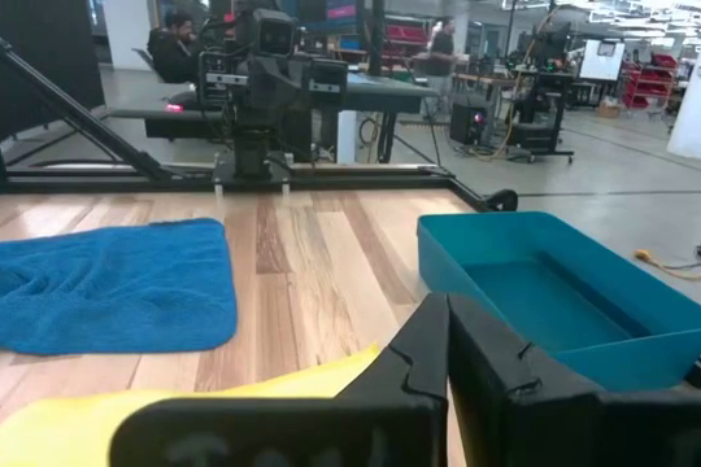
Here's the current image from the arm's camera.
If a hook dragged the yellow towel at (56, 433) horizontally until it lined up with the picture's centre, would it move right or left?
Right.
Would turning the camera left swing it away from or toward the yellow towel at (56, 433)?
Toward.
